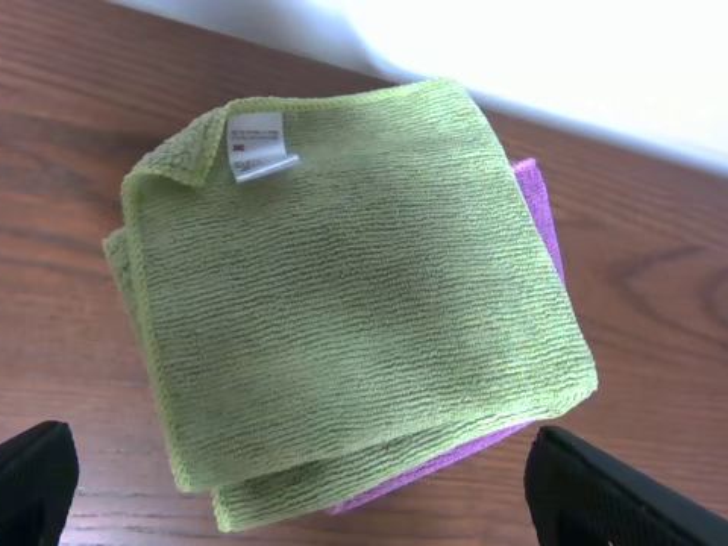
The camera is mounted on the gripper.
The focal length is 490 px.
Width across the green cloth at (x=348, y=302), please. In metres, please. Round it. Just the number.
0.14
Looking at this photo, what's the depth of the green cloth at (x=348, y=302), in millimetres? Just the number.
161
